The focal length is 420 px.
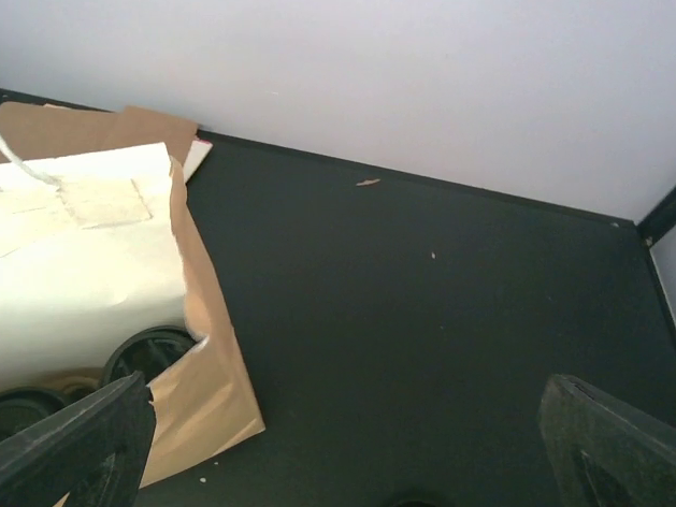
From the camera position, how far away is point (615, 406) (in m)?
0.074

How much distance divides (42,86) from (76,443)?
87.8 centimetres

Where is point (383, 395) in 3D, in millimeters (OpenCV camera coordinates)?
(49, 154, 456)

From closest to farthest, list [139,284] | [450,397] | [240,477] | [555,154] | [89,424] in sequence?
[89,424] < [139,284] < [240,477] < [450,397] < [555,154]

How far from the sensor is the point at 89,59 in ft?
2.185

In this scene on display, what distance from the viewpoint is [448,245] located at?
599 millimetres

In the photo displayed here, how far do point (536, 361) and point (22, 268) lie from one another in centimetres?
51.0

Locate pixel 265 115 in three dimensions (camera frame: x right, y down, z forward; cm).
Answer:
(-11.7, -22.4, 67.8)

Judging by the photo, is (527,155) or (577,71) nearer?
(577,71)

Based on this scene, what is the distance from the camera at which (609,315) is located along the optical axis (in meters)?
0.550

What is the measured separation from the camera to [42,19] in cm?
63.0

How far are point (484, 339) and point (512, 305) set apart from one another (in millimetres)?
70

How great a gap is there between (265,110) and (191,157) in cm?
13.9

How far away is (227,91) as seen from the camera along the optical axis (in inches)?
25.95

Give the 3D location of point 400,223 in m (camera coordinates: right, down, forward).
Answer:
(0.091, -0.043, 0.617)

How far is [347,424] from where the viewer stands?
0.433 meters

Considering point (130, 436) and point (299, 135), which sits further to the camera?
point (299, 135)

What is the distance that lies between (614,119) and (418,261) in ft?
1.073

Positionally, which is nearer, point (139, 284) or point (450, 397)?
point (139, 284)

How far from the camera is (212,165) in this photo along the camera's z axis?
65.7 cm

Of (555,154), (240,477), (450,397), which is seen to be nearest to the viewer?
(240,477)

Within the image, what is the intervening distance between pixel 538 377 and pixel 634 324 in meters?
0.171

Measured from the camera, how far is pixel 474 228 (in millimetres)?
626
